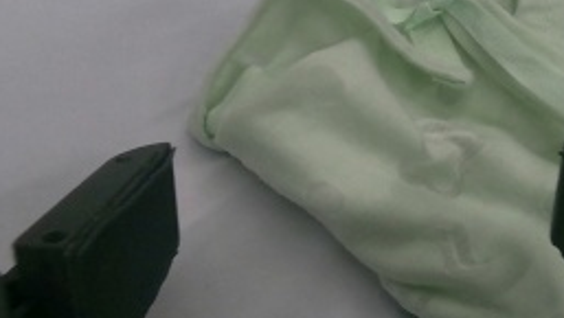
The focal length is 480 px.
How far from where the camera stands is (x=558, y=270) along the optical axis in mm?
89

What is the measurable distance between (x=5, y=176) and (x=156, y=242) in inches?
2.41

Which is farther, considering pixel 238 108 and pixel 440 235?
pixel 238 108

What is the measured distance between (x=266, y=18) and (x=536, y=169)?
0.247 feet

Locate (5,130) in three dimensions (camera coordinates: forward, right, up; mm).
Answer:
(128, -71, 8)

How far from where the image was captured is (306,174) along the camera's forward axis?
0.114 metres

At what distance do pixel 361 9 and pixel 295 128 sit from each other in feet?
0.114

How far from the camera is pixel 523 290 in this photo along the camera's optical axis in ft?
0.293

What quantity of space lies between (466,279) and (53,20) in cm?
13.6

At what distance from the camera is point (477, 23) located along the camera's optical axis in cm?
12.5

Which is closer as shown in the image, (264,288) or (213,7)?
(264,288)

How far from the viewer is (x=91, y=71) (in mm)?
141

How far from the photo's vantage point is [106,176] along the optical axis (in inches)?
3.10

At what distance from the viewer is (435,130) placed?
106 mm

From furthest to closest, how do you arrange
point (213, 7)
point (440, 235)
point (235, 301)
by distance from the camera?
point (213, 7) > point (235, 301) > point (440, 235)

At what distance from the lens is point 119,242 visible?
7.1 cm

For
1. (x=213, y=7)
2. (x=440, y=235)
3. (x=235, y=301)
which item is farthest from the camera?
(x=213, y=7)

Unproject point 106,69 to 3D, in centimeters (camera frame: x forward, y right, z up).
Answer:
(14.3, -5.1, 2.7)

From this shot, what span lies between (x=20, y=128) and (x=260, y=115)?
0.064 m

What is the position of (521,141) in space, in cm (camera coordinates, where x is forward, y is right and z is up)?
(10.9, 5.7, 0.4)

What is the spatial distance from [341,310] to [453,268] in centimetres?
3.7

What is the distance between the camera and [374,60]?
12.0 centimetres

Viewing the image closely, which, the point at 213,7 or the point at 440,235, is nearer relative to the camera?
the point at 440,235
